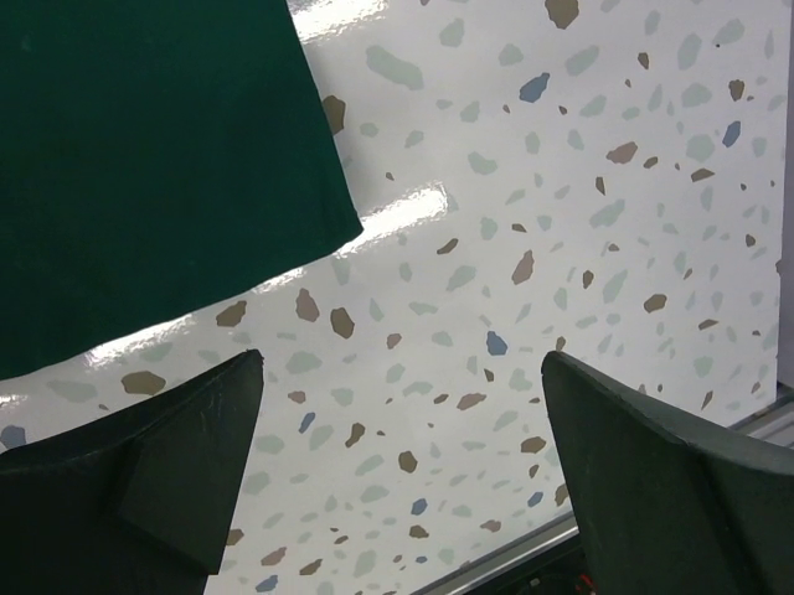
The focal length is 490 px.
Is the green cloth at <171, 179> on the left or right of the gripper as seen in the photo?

Left

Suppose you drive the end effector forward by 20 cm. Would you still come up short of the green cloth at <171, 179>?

No

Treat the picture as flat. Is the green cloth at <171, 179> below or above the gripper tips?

Above

